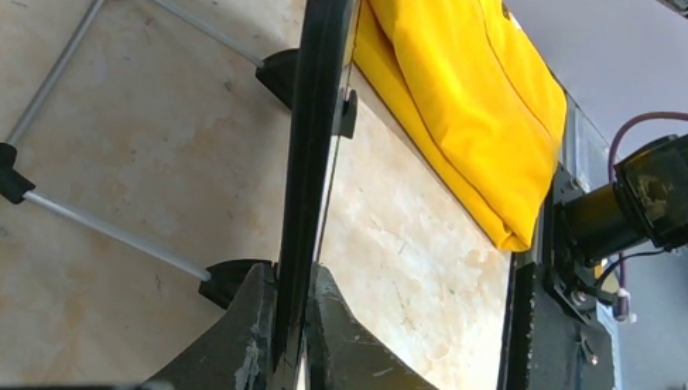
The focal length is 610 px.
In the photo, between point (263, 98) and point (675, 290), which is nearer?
point (263, 98)

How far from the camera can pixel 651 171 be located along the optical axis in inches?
20.70

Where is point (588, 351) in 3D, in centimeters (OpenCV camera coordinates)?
(20.1, 13.0, 52.3)

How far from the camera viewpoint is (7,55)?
252mm

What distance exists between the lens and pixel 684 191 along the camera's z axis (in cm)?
51.0

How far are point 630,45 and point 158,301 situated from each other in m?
0.730

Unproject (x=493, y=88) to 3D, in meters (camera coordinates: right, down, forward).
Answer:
(0.127, -0.091, 0.538)

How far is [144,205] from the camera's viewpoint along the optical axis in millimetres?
271

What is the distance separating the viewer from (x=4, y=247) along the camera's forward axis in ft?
0.712

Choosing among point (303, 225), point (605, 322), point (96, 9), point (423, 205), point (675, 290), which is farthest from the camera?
point (675, 290)

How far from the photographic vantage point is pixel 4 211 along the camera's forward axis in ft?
0.730

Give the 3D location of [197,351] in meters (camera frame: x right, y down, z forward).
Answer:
(-0.023, 0.024, 0.094)

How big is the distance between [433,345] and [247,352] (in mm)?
308

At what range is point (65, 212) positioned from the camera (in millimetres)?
240

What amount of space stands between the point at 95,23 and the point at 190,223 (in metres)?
0.113

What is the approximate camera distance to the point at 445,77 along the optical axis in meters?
0.460

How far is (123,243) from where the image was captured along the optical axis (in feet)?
0.837

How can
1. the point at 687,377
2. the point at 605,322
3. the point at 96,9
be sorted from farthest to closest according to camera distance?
the point at 687,377 > the point at 605,322 > the point at 96,9

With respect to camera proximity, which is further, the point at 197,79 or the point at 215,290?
the point at 197,79

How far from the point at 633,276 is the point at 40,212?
65.5 centimetres

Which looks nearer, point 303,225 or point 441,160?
point 303,225

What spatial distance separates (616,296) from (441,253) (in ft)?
0.852

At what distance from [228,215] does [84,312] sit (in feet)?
0.312
